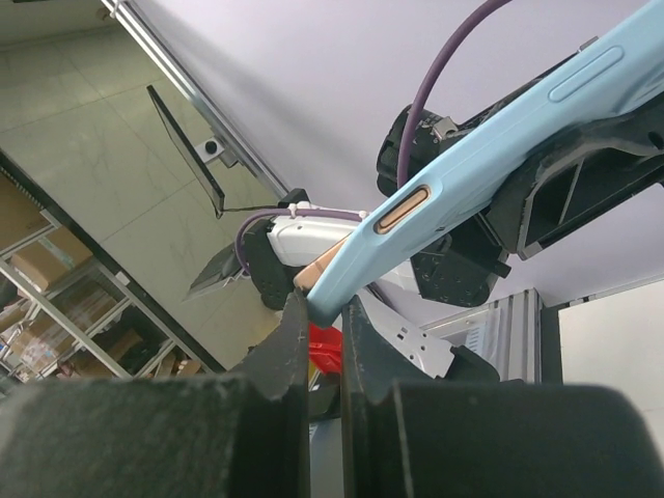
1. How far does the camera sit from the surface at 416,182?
~11.4 cm
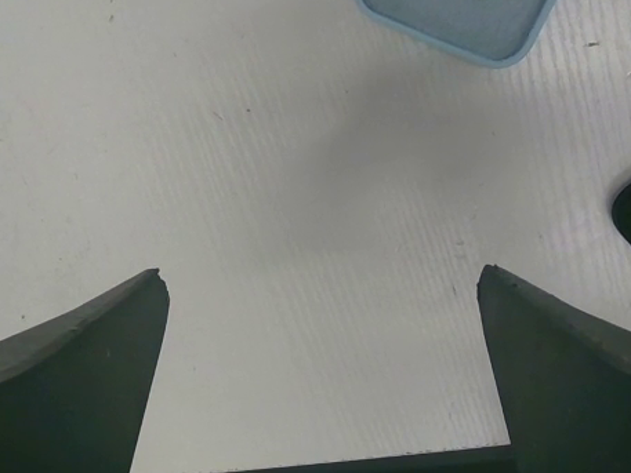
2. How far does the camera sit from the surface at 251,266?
~27.7 cm
